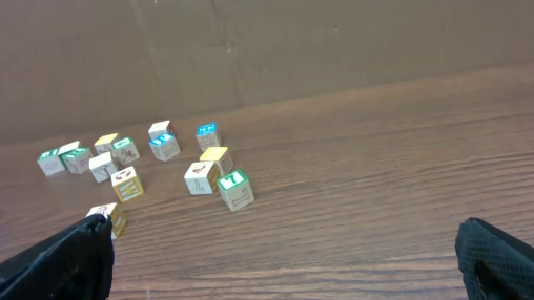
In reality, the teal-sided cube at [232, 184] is 1.3 inches wide.
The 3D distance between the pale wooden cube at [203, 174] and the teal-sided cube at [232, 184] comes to 2.1 inches.
